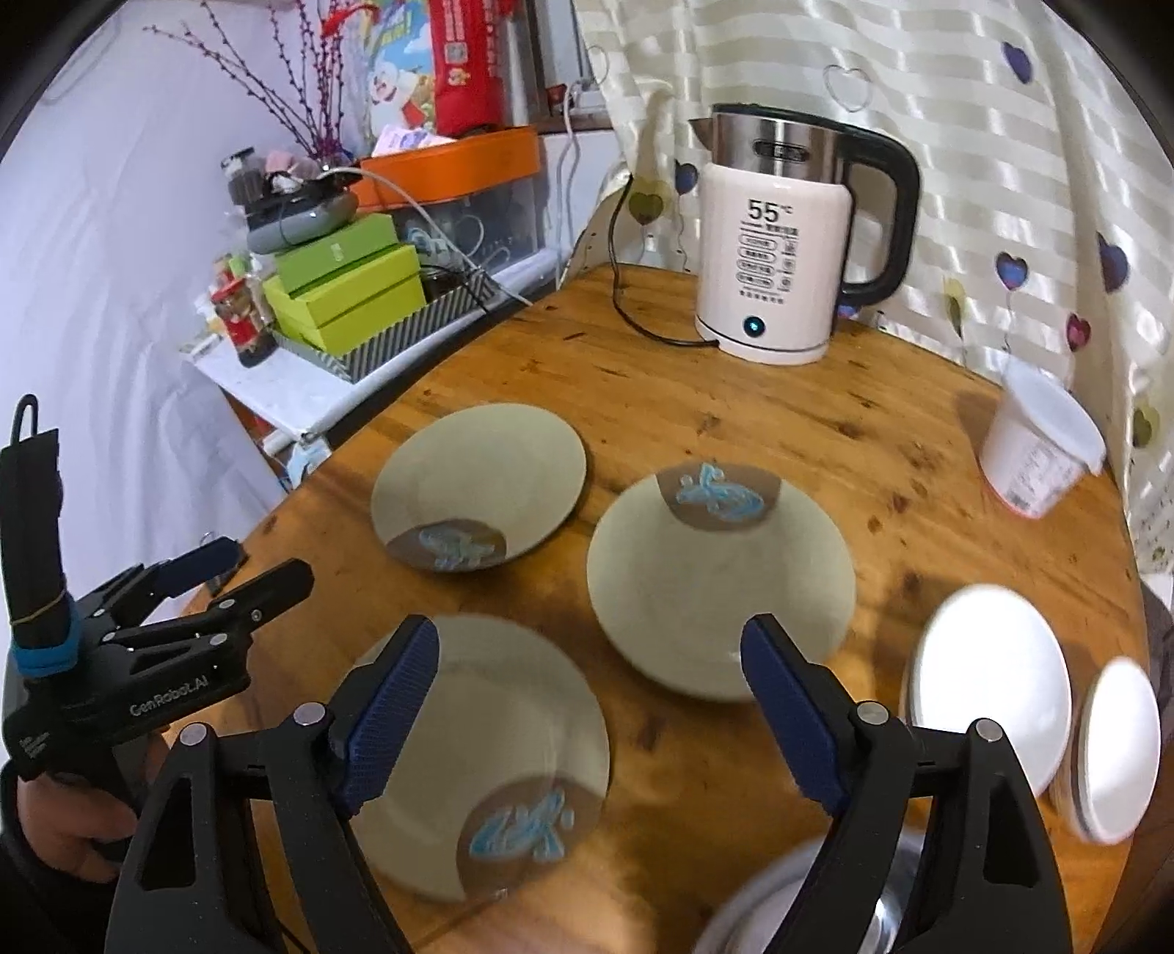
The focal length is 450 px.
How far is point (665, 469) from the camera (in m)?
0.280
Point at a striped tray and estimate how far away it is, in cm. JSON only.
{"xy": [458, 303], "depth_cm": 49.9}
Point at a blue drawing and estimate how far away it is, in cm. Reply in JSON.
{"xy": [727, 501], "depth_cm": 26.8}
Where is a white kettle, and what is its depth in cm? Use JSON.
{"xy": [776, 197], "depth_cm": 27.3}
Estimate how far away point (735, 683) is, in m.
0.192
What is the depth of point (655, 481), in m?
0.276
